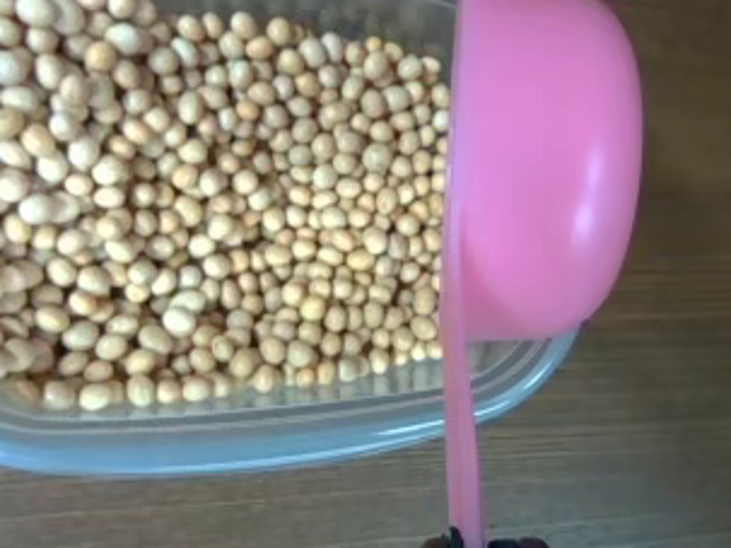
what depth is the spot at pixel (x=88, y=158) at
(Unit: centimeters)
17.8
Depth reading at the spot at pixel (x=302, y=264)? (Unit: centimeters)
20.9
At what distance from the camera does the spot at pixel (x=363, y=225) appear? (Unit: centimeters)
21.7
